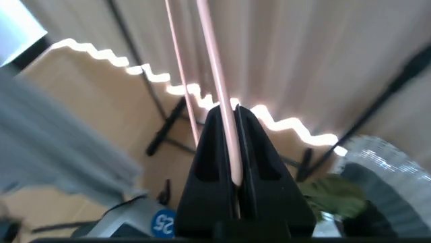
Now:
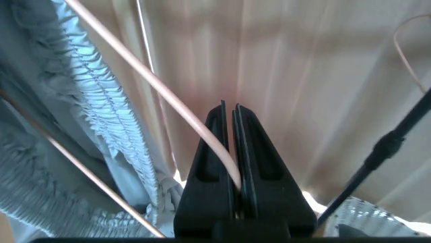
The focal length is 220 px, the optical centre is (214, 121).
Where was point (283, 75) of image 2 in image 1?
out of view
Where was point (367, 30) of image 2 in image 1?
out of view
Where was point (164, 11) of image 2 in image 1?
out of view
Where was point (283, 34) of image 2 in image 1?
out of view
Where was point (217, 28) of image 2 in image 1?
out of view
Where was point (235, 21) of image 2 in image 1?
out of view
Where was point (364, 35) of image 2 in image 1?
out of view
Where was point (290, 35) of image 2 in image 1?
out of view
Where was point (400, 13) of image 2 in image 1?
out of view
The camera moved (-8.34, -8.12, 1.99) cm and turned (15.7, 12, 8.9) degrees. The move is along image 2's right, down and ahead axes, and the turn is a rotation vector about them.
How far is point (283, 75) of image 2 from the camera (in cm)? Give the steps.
In image 1: out of view, so can't triangulate
Depth by eye ≈ 67.4 cm
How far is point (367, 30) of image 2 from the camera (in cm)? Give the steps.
In image 1: out of view, so can't triangulate
Depth by eye ≈ 55.6 cm
